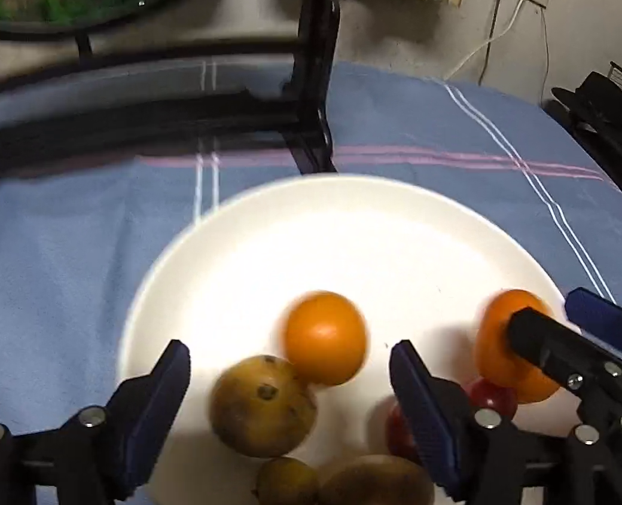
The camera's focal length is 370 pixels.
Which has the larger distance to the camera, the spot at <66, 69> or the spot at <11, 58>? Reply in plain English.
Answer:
The spot at <11, 58> is the more distant one.
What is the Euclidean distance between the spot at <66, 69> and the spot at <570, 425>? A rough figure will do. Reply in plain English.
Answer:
Around 0.40 m, point to point.
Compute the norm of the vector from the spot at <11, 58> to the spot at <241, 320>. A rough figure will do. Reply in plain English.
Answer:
My estimate is 1.02 m.
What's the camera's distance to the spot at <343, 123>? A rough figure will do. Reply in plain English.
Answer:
I'd say 0.34 m.
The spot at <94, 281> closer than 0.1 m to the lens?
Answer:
Nope
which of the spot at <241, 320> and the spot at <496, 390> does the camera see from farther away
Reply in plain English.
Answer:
The spot at <241, 320> is the farther one.
